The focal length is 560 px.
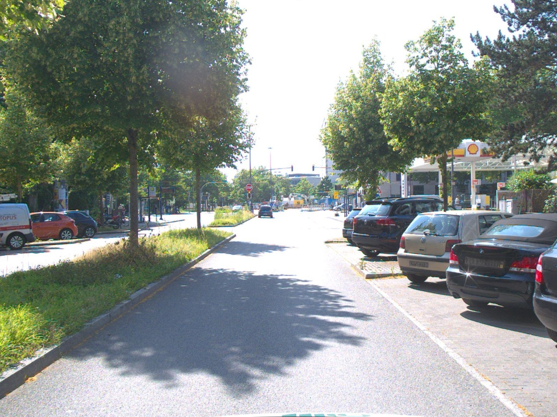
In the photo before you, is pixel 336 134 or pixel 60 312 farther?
pixel 336 134

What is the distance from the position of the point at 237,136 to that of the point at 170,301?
16277 mm

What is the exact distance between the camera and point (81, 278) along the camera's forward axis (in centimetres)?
981

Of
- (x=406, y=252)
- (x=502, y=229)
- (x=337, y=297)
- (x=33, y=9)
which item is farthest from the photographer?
(x=406, y=252)

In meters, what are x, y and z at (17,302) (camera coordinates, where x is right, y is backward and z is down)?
(-3.51, -7.69, 1.21)

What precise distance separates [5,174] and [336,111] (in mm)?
14817

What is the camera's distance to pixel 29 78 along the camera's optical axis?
12338mm

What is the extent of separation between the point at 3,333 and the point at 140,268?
6260 mm

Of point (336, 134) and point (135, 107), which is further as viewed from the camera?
point (336, 134)

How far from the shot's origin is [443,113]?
1394cm

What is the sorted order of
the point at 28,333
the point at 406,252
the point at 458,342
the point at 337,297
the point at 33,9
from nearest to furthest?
the point at 33,9, the point at 28,333, the point at 458,342, the point at 337,297, the point at 406,252

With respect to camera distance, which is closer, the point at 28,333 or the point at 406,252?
the point at 28,333

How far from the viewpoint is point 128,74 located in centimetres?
1230

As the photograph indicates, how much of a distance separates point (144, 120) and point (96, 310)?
6855 millimetres

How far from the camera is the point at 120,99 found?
13.3 meters

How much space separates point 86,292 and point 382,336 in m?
4.61

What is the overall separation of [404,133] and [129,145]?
6860 millimetres

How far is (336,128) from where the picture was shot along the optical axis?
24.8m

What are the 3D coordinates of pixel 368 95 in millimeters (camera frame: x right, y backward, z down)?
(3852, -23901, -4599)

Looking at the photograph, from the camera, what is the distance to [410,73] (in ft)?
48.4

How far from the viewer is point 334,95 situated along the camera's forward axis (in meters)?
26.3

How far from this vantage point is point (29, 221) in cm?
2263

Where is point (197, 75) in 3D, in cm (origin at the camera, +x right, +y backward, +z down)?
(-184, -1288, -289)
